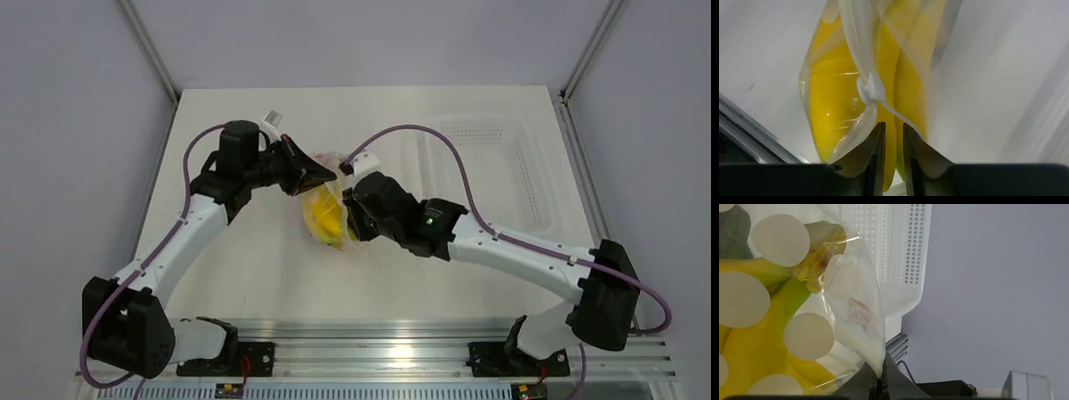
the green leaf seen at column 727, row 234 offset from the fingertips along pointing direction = 0.036 m.
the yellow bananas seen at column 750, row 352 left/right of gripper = Left.
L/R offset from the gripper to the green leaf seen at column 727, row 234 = Left: 0.085 m.
